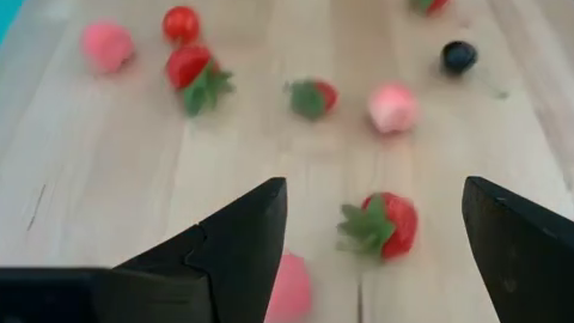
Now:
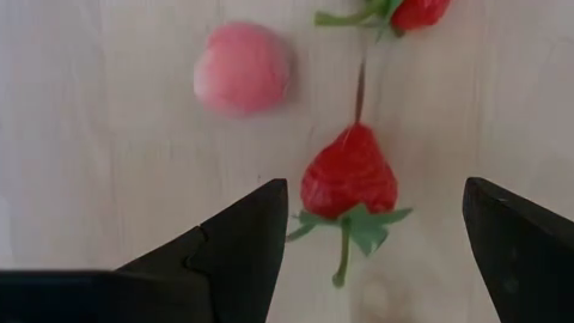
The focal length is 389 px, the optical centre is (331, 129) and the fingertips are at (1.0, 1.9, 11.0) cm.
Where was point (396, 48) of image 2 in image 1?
[381, 274]
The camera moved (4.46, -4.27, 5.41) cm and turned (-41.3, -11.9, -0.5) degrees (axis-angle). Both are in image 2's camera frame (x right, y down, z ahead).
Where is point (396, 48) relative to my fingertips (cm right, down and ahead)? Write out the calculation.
In image 1: (381, 274)
Lens distortion: small
Corrected for the turn = (381, 274) rotated by (41.3, 11.9, 0.5) degrees = (470, -20)
Disparity in x = 470 − 396 = 74 px
Pixels from centre = 470 − 331 = 139 px
Depth = (focal length × move right − pixels from centre × move ahead) ÷ disparity = (389 × 4.46 − 139 × 5.41) ÷ 74 = (1734.94 − 751.99) ÷ 74 = 982.95 ÷ 74 = 13.3 cm
Right of the camera = (x − centre x) × depth ÷ focal length = (396 − 331) × 13.3 ÷ 389 = 2.2 cm
Down from the camera = (y − centre y) × depth ÷ focal length = (48 − 129) × 13.3 ÷ 389 = -2.8 cm
Offset = (right, down, depth) − fingertips = (2.2, -2.8, 13.3) − (1.0, 1.9, 11.0) = (1.2, -4.7, 2.3) cm
Would the fingertips close on that exact spot? no
